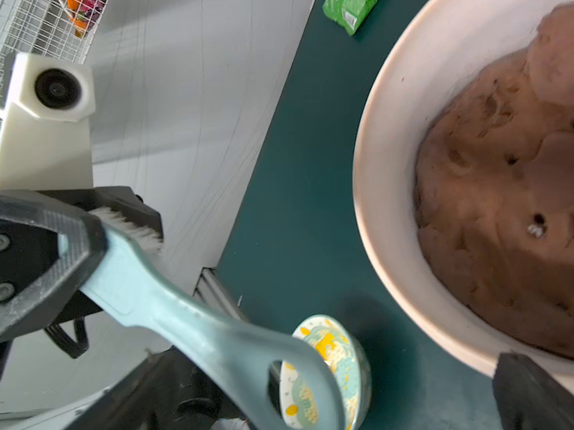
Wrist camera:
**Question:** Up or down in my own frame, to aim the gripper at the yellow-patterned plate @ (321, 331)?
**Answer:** Down.

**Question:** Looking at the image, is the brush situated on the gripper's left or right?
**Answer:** Left.

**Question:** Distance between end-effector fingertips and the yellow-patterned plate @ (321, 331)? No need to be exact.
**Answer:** 30 cm.

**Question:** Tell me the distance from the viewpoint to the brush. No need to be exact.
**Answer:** 12 cm.

